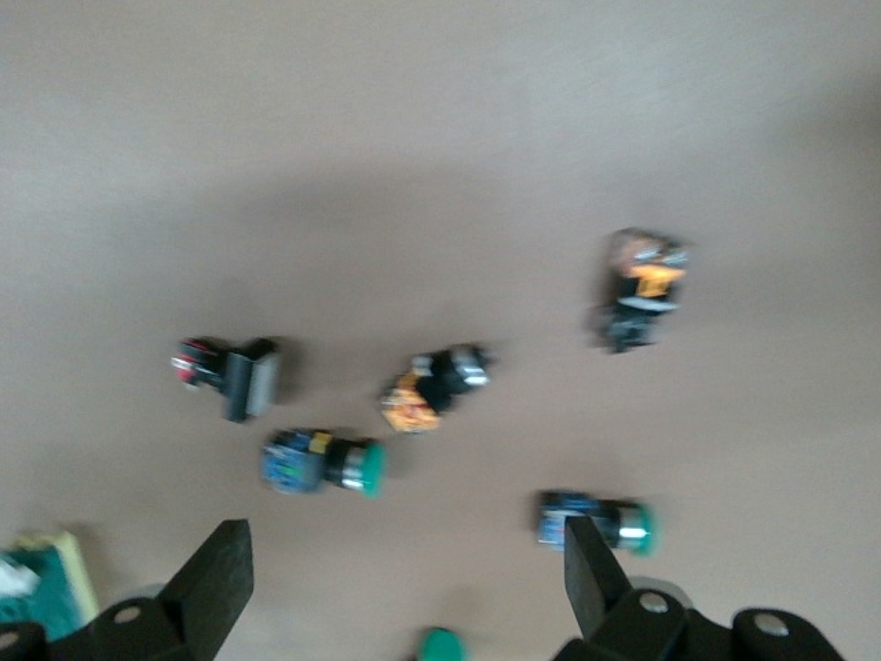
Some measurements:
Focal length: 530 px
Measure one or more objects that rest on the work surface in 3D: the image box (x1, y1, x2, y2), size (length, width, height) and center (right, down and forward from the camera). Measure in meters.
- black toy figure: [602, 229, 687, 353]; [0.074, 0.035, 0.037]; [0.121, -0.024, 0.327] m
- black toy figure: [171, 337, 279, 423]; [0.067, 0.050, 0.032]; [-0.143, 0.027, 0.353] m
- black toy figure: [381, 344, 491, 432]; [0.076, 0.040, 0.028]; [-0.004, 0.033, 0.354] m
- teal round object: [362, 443, 387, 499]; [0.033, 0.012, 0.030]; [-0.046, 0.096, 0.374] m

